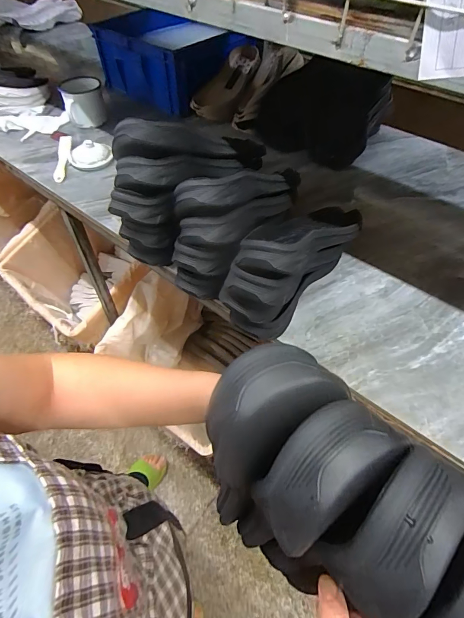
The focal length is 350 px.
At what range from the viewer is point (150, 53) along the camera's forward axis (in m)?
0.891

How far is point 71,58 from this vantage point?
1.320 m

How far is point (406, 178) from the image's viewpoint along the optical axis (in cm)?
82.1

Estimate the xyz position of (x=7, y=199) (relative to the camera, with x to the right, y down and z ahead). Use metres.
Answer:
(-1.103, -0.551, 1.694)

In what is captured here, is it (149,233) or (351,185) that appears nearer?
(149,233)

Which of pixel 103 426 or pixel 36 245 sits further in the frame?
pixel 36 245

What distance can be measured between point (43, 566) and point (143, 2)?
599mm

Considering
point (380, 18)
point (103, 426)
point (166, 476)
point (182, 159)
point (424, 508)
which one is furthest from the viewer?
point (166, 476)

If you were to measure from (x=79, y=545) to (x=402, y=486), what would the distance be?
0.204 meters

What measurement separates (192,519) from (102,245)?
115.0cm

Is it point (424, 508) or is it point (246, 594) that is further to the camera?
point (246, 594)

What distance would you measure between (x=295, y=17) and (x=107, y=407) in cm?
45.4

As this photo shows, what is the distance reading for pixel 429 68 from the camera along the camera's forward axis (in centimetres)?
29.0

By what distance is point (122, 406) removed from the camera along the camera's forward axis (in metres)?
0.386

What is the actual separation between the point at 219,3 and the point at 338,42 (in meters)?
0.155

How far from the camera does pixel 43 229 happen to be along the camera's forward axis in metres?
1.342

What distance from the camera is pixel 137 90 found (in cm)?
103.1

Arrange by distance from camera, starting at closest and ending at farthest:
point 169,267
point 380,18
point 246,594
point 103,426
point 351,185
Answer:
1. point 380,18
2. point 103,426
3. point 169,267
4. point 351,185
5. point 246,594

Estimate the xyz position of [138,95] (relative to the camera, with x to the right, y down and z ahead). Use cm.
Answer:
(-29.1, -67.0, 103.5)

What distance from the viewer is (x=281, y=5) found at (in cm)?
33.6

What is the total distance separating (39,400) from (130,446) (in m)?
1.134

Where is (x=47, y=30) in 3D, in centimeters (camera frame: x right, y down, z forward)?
(-76.0, -115.5, 135.0)

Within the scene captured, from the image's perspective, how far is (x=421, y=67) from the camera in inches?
11.53
